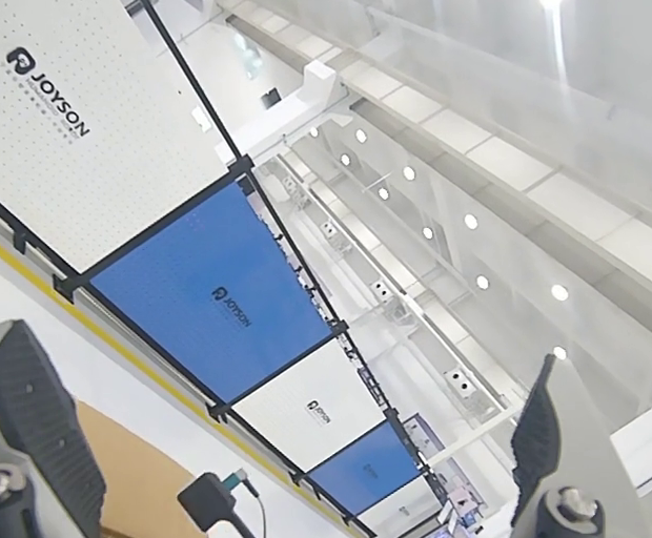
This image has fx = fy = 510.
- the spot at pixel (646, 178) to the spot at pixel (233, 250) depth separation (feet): 9.9
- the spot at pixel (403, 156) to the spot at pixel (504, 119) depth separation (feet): 4.7
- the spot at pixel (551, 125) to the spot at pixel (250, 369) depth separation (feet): 10.4
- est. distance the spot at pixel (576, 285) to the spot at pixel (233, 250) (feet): 17.4
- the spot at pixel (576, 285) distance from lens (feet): 21.6
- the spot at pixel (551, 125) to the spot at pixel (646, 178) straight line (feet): 4.2
